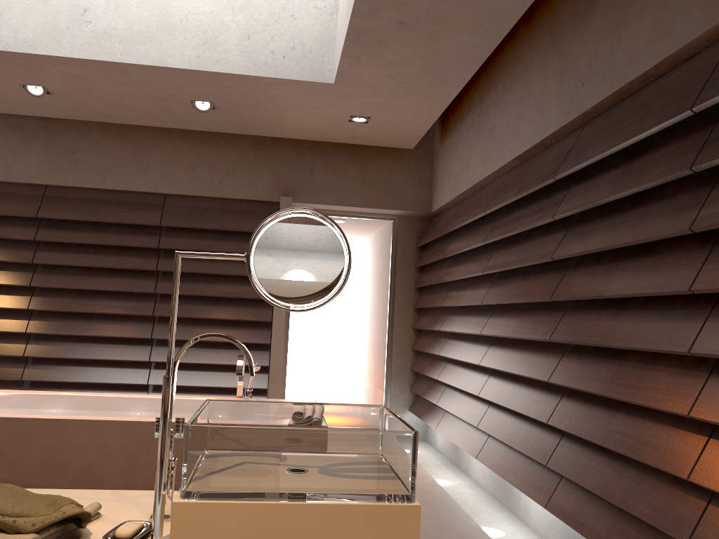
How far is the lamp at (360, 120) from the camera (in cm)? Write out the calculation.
Endpoints: (348, 118), (369, 120)
Actual size ≈ 16.1 cm
Size in pixels = sqrt((369 - 348)^2 + (120 - 118)^2) = 21 px
Focal length ≈ 620 px
Depth = focal length * actual size / size in pixels = 620 * 16.1 / 21 = 475.3 cm
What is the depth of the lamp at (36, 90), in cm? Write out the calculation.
Endpoints: (20, 85), (49, 93)
Actual size ≈ 21.7 cm
Size in pixels = sqrt((49 - 20)^2 + (93 - 85)^2) = 30 px
Depth = focal length * actual size / size in pixels = 620 * 21.7 / 30 = 448.5 cm
